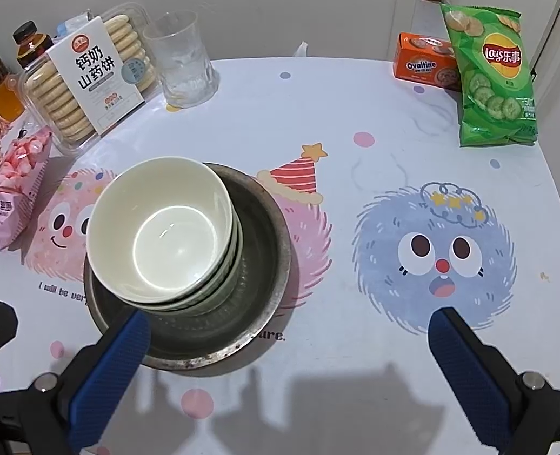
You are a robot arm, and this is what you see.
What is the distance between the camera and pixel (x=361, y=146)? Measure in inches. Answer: 14.2 in.
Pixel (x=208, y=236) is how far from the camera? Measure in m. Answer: 0.267 m.
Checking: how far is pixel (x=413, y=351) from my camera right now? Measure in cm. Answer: 25.8 cm.
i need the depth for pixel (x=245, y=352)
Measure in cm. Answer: 27.0 cm.
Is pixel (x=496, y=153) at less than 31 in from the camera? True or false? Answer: True.
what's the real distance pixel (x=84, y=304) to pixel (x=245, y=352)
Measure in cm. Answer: 17.8 cm.
